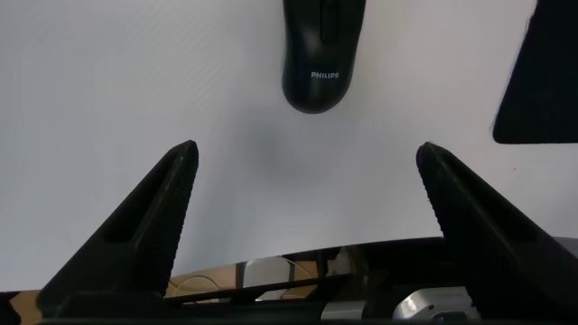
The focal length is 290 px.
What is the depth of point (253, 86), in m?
0.241
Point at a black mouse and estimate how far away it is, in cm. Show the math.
Position in the image: (323, 22)
Edge pixels: (284, 55), (354, 57)
Size in the image = sqrt((354 - 284)^2 + (57 - 55)^2) = 70 px
True size ≈ 5.1 cm
Distance = focal length * true size / size in the image = 290 * 5.1 / 70 = 21.1 cm
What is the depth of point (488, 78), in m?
0.262
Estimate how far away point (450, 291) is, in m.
0.365
